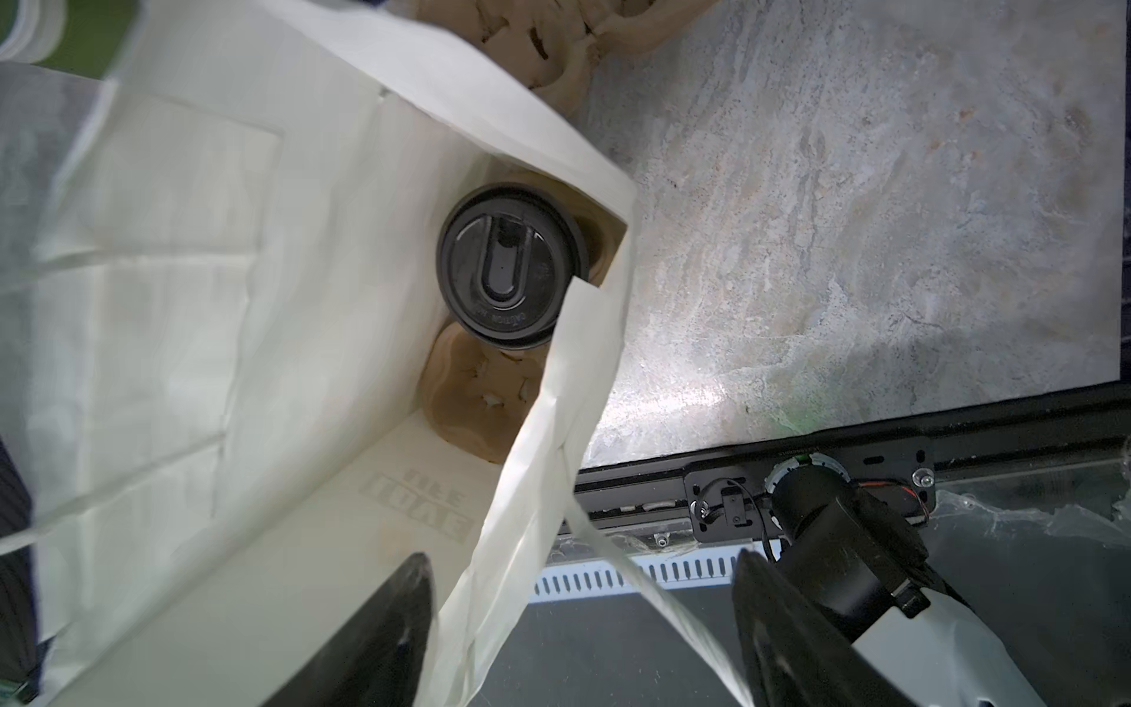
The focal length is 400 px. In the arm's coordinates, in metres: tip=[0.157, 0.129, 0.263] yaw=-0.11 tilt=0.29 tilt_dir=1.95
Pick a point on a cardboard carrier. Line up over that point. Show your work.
Cardboard carrier: pixel (477, 398)
Spot straight below the gripper: (619, 344)
Offset right in the image ≈ -0.123 m
Offset up in the image ≈ -0.043 m
Image right, in the arm's axes = (cos(yaw), sin(yaw)) = (cos(-0.11), sin(-0.11)) = (0.994, -0.110)
Image up, in the arm's axes = (-sin(yaw), cos(yaw)) = (0.110, 0.994)
Move = offset right × image right + offset up × image up = -0.123 × (0.994, -0.110) + (-0.043) × (0.110, 0.994) = (-0.127, -0.029) m
Target = tip + move = (0.157, 0.129) + (-0.127, -0.029) = (0.030, 0.100) m
Length of the move = √((-0.127)² + (-0.029)²) = 0.130 m
Already lined up (within 0.02 m)? 0.130 ≥ 0.02, so no
